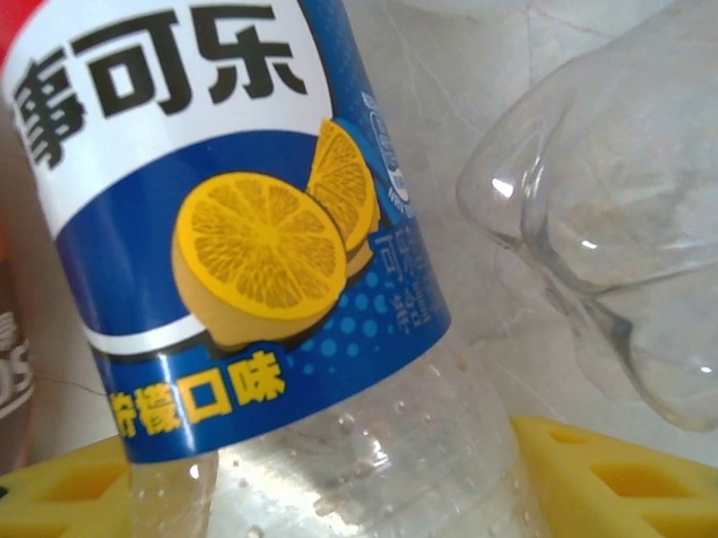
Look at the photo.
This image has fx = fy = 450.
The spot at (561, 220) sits 6.1 cm from the camera.
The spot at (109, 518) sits 5.6 cm from the camera.
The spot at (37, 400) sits 11.6 cm from the camera.
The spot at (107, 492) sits 6.2 cm from the camera.
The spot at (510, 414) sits 11.0 cm from the camera.
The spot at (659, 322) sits 6.1 cm from the camera.
